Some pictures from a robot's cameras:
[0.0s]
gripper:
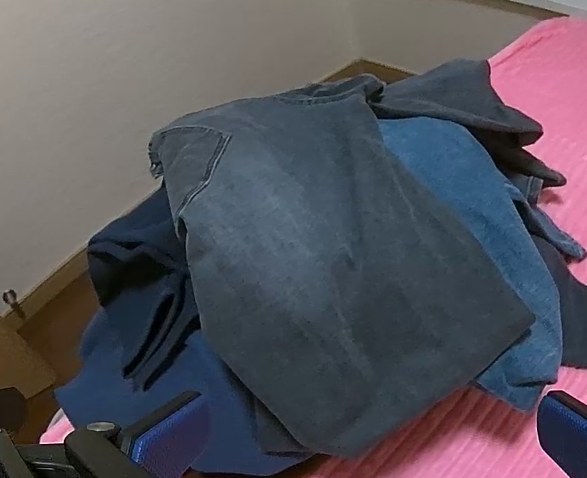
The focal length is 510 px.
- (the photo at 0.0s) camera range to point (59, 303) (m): 1.53
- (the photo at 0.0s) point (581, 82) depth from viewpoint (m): 0.64
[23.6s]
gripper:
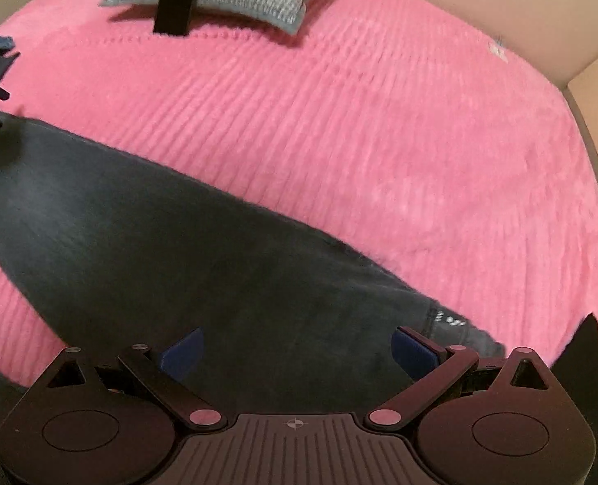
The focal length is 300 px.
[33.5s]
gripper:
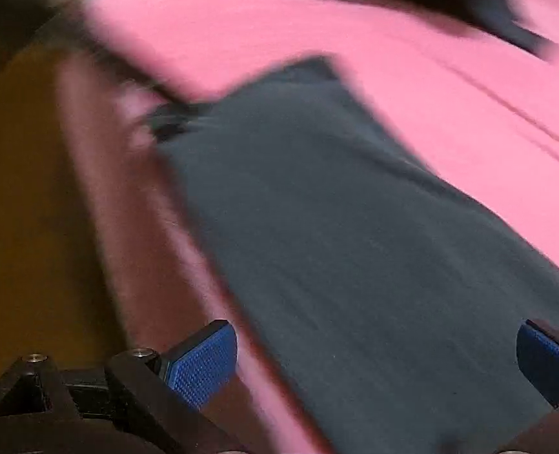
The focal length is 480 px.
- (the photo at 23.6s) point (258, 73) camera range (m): 0.39
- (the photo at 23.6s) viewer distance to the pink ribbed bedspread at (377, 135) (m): 0.38
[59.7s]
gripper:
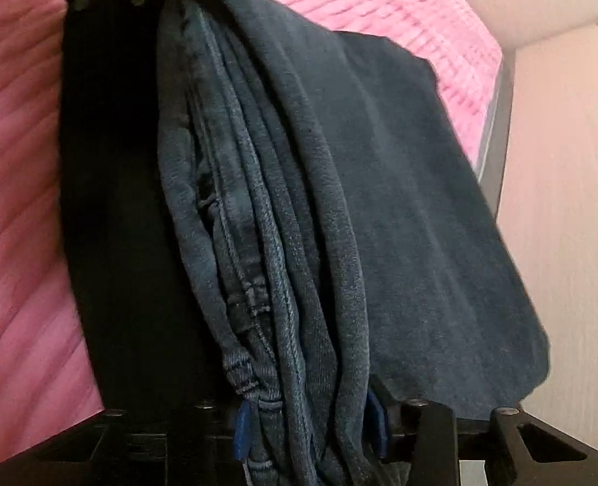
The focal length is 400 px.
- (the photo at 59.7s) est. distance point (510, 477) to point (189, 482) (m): 0.06
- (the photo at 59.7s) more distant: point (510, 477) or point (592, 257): point (592, 257)
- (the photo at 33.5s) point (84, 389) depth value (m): 0.08
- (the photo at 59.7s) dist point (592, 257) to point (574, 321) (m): 0.09
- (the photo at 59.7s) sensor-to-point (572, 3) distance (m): 0.79
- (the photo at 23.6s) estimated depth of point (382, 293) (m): 0.29
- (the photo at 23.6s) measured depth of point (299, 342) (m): 0.26
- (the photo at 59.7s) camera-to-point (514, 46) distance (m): 0.99
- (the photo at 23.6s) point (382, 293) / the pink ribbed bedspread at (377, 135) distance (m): 0.21
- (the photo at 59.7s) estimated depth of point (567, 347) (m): 0.29
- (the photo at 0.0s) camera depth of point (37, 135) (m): 1.34
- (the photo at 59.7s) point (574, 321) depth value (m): 0.30
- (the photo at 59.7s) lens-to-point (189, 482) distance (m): 0.06
